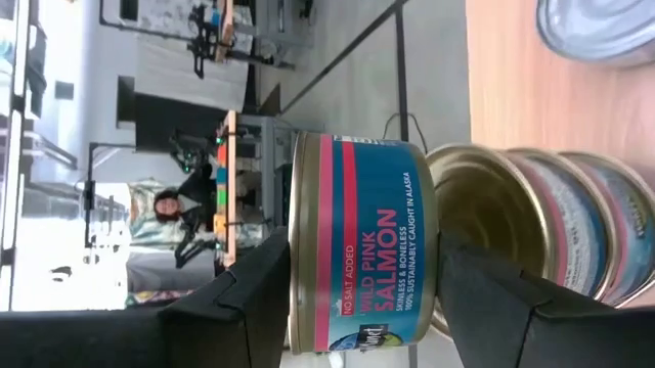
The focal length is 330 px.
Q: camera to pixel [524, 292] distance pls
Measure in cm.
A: 6.3 cm
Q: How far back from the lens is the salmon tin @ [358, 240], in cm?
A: 9.1 cm
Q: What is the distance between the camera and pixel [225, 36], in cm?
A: 303.5 cm
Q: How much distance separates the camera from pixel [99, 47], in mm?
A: 3386 mm
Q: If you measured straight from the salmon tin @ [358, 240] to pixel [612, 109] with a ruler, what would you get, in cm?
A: 20.7 cm
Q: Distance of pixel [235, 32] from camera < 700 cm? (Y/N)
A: Y
